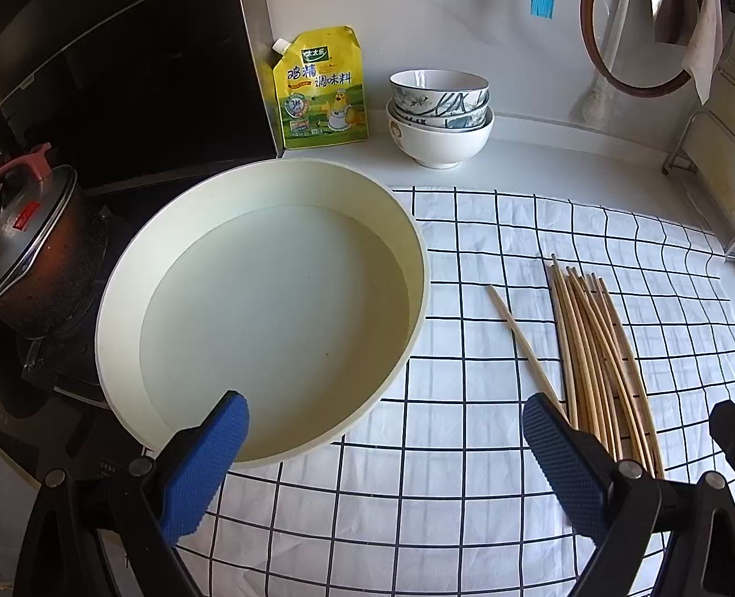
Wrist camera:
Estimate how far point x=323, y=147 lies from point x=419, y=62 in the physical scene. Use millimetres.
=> About 187 mm.
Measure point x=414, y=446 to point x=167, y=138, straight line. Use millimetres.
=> About 520 mm.
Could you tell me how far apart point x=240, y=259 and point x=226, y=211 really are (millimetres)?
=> About 67 mm.
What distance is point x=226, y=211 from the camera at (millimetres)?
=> About 352 mm.
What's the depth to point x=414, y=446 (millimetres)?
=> About 248 mm.
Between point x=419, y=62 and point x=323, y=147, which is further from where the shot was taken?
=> Point x=323, y=147.
